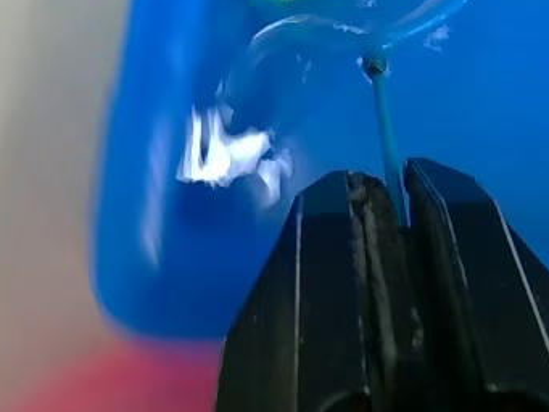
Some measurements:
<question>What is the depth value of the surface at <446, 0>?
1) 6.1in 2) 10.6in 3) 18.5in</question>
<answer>1</answer>
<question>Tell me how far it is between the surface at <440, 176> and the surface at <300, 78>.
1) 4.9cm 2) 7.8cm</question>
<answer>2</answer>
